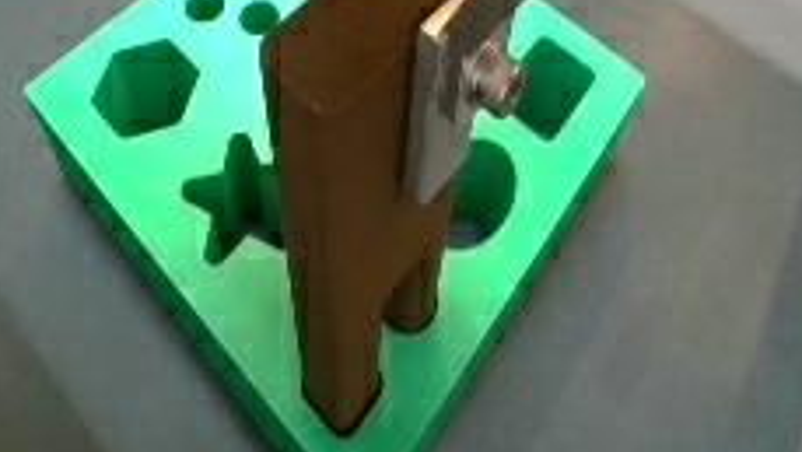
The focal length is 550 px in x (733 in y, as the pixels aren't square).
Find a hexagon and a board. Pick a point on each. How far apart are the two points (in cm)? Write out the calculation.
Hexagon: at (145, 92), depth ~ 30.3 cm
Board: at (127, 152), depth ~ 25.5 cm
Offset in the image plane ~ 3.2 cm
Depth offset = 30.3 - 25.5 = 4.8 cm
Distance = sqrt(offset in the image plane**2 + depth offset**2) = sqrt(3.2**2 + 4.8**2) = 5.8 cm
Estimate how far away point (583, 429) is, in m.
0.259
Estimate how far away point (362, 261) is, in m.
0.155
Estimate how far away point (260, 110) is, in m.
0.269
